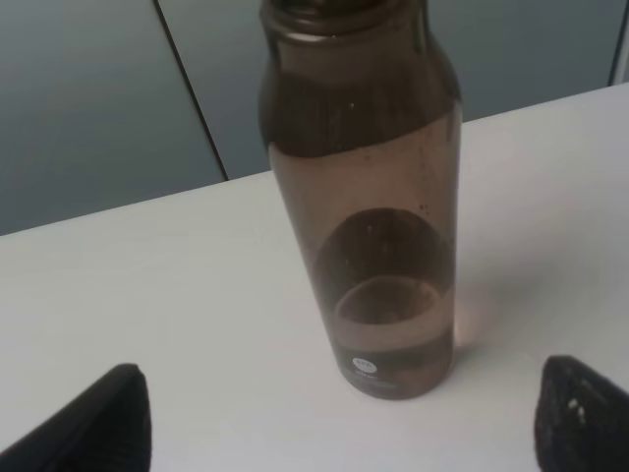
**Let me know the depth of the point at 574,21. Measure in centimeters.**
About 56.4 cm.

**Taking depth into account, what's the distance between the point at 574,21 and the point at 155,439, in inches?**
About 20.3 in.

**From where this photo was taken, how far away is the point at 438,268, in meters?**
About 0.227 m.

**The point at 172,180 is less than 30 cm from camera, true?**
No.

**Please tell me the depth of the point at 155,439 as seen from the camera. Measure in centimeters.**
About 29.6 cm.

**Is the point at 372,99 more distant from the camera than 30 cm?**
No.

